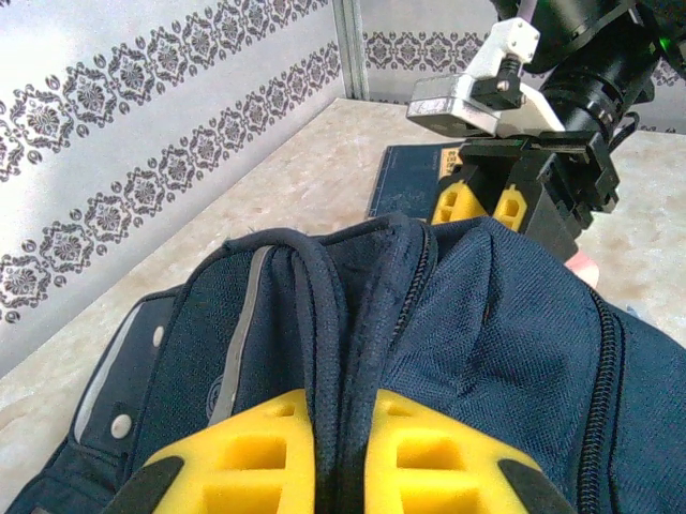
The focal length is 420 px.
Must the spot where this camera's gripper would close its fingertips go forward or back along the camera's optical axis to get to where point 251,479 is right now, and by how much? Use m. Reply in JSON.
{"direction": "back", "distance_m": 0.034}

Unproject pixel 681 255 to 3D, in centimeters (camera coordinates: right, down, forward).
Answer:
(36.1, -0.5, 43.6)

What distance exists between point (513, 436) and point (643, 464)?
3.6cm

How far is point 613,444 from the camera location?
109mm

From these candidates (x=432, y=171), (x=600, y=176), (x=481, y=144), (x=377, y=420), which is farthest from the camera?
(x=432, y=171)

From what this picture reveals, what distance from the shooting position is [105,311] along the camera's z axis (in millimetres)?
508

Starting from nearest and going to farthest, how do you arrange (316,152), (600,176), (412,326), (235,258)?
(412,326), (235,258), (600,176), (316,152)

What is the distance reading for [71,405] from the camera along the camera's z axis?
41.7cm

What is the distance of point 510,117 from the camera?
248mm

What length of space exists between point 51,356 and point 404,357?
505 mm

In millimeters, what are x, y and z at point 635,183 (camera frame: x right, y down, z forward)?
(380, -98, 530)

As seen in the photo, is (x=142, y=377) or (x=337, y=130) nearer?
(x=142, y=377)

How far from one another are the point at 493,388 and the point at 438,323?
0.078ft

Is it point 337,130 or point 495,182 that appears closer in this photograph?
point 495,182

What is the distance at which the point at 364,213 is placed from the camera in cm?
57.2

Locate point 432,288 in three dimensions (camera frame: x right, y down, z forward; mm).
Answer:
(24, 7, 104)

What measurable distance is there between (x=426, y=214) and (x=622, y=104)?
281 mm

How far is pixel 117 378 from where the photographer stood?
27.8 cm

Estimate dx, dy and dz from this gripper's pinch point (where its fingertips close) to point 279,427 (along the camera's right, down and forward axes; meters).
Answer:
(-0.011, -0.005, -0.020)

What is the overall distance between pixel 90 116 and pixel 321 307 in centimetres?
51.5

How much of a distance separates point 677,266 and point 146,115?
63.4 cm

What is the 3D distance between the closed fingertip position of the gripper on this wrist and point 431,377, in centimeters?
2.5

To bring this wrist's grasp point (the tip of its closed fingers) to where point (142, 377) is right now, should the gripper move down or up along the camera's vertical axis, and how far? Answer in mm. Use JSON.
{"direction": "down", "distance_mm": 41}

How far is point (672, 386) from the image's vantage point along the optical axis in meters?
0.12

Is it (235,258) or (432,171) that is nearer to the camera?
(235,258)

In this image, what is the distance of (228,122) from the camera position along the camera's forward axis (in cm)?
65.4

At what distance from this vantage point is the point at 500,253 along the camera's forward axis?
0.375 ft
